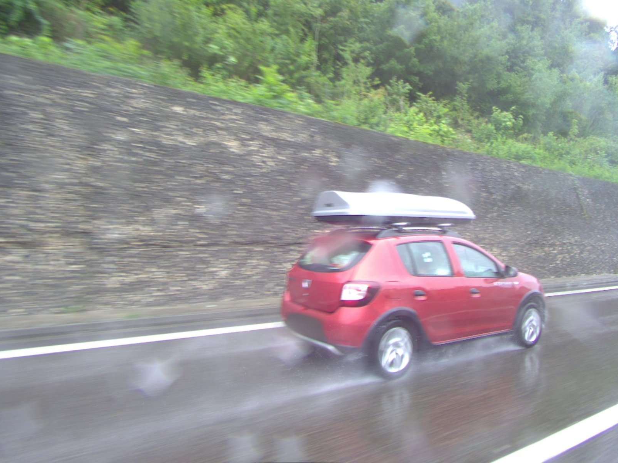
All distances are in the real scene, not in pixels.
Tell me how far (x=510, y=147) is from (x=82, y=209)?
18.1 m

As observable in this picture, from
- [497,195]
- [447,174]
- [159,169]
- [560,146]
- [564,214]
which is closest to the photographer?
[159,169]

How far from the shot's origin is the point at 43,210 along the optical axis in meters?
5.95

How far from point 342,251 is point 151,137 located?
194 inches

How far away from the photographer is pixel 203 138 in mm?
7716

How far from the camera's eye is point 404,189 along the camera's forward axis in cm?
1069

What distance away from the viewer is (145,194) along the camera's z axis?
6.77 metres

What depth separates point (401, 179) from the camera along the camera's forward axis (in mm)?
10771

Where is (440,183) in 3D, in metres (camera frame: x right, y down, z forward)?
(3.99, -1.40, 11.65)

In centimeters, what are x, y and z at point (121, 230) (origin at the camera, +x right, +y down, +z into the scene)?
(-323, -1, 648)

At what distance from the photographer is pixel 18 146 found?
5.98m

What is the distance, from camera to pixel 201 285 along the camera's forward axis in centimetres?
308

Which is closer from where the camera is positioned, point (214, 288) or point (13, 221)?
point (214, 288)

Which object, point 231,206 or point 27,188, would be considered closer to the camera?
point 231,206

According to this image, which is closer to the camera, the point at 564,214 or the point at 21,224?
the point at 21,224

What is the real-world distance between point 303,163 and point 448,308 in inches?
215

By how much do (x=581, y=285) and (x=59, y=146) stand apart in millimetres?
14168

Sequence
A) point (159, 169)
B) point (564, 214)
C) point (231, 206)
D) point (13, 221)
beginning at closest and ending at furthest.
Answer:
1. point (231, 206)
2. point (13, 221)
3. point (159, 169)
4. point (564, 214)

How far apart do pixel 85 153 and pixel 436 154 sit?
9501 millimetres

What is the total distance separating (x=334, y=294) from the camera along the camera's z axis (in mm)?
3566

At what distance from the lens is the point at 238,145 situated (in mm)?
8104

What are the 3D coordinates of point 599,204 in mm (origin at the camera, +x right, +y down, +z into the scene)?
(13081, -1176, 17538)

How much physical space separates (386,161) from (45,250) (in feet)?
26.5
